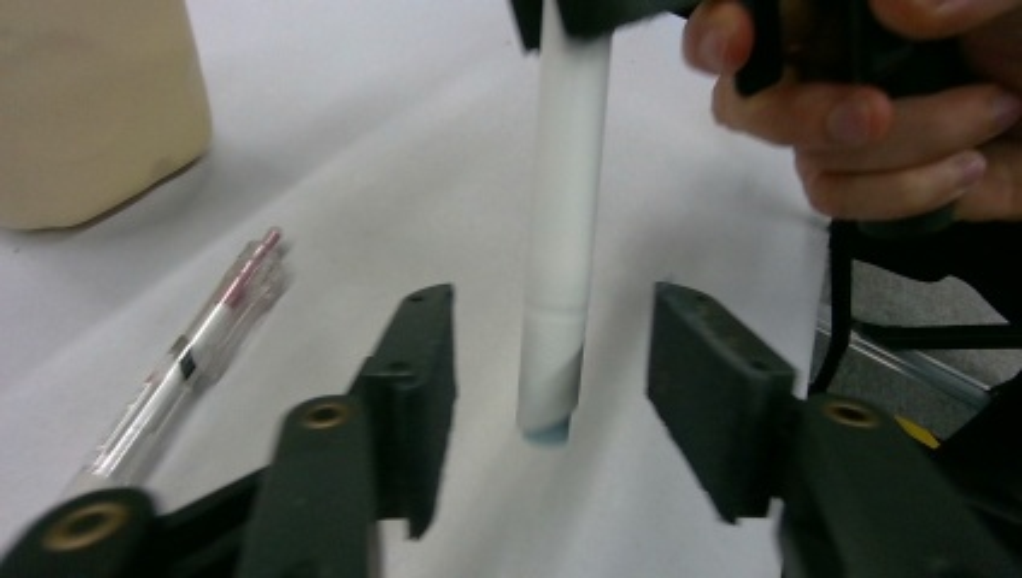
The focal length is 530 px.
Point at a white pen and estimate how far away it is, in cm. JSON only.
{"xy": [249, 287], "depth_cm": 18.1}
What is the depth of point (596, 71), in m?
0.09
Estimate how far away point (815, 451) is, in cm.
6.3
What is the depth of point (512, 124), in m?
0.28
